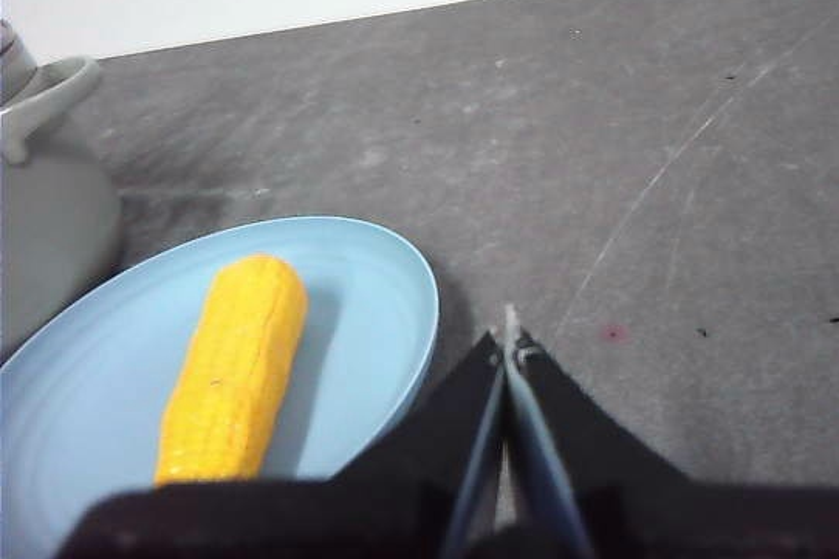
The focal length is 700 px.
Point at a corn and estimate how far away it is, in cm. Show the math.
Position in the image: (219, 421)
Endpoints: (186, 361), (284, 391)
Size in the image = √((284 - 186)² + (391 - 361)²) = 102 px
True size ≈ 3.8 cm
Distance from the camera = focal length × true size / size in the image = 700 × 3.8 / 102 = 26.1 cm
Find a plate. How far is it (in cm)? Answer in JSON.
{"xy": [87, 384], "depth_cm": 32.2}
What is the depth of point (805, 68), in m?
0.468
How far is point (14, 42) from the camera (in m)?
0.345
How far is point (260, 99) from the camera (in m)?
0.606
